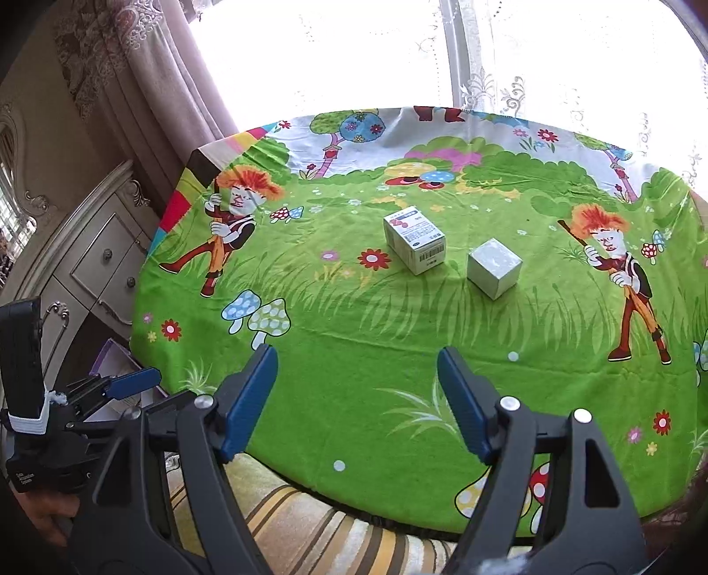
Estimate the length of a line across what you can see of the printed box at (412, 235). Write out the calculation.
True size ≈ 7.8 cm
Opposite edges: (392, 213), (438, 264)
Apparent size = sqrt((438 - 392)^2 + (264 - 213)^2) = 69 px
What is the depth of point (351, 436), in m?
0.20
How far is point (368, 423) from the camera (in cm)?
20.5
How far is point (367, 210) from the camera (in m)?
0.39
